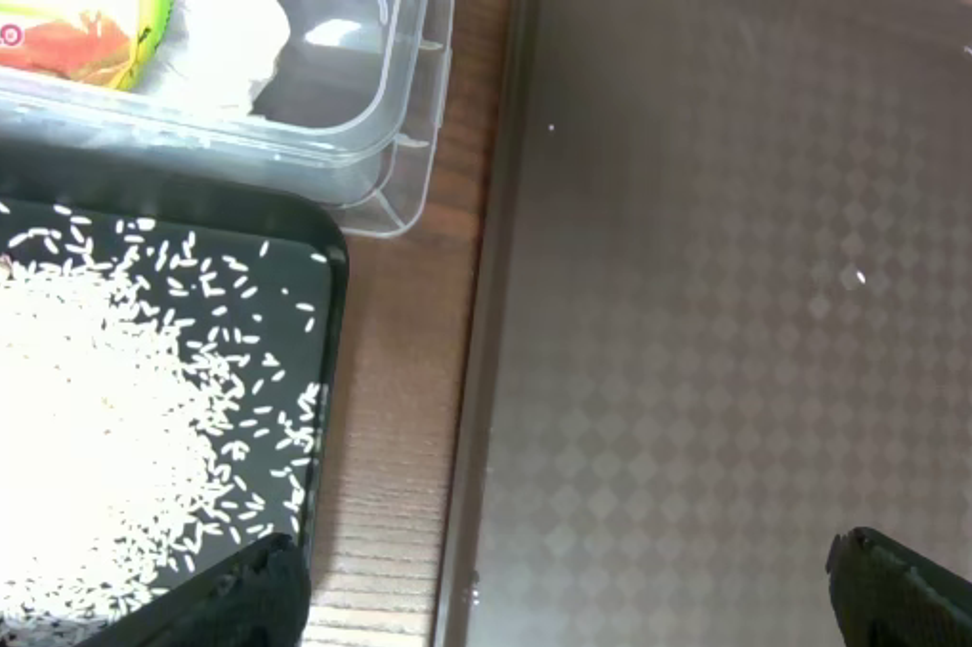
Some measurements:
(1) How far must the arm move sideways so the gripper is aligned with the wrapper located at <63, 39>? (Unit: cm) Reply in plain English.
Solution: The lateral move that lines the hand up with the wrapper located at <63, 39> is 17.7 centimetres left.
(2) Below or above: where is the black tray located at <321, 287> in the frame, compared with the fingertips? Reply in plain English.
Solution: In the frame, the black tray located at <321, 287> is above the fingertips.
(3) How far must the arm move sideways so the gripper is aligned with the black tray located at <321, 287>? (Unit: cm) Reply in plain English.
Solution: The lateral move that lines the hand up with the black tray located at <321, 287> is 10.2 centimetres left.
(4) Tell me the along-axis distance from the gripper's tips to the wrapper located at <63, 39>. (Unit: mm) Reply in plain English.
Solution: The remaining forward travel before the fingers are even with the wrapper located at <63, 39> is 172 millimetres.
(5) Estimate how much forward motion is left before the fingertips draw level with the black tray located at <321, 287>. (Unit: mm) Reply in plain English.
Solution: The fingertips would come level with the black tray located at <321, 287> after a forward move of 174 millimetres.
